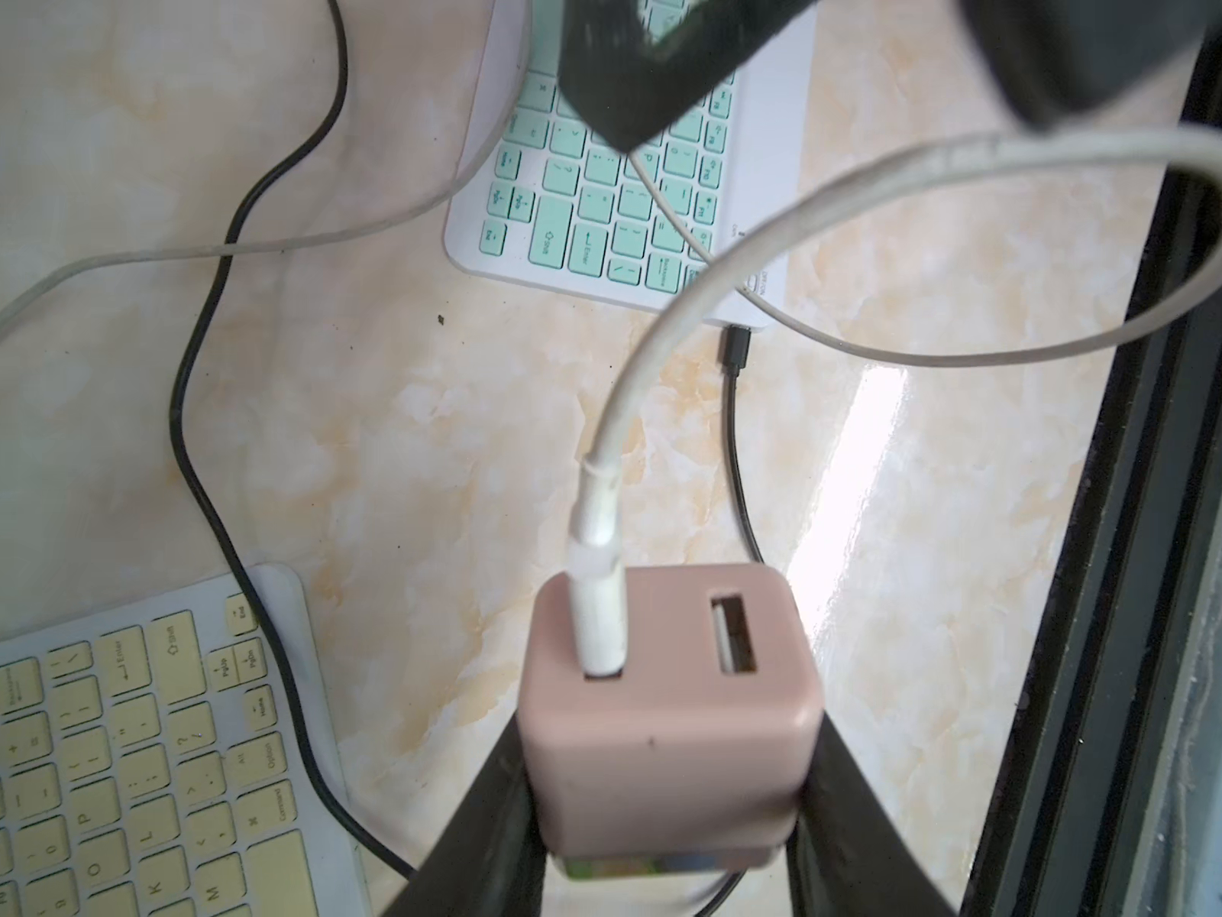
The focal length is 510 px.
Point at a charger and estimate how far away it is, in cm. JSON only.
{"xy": [670, 750], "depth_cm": 6.4}
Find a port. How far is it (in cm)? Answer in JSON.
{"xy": [732, 628], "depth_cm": 7.2}
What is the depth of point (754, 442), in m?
0.23
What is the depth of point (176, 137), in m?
0.21
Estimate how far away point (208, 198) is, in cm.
21.2
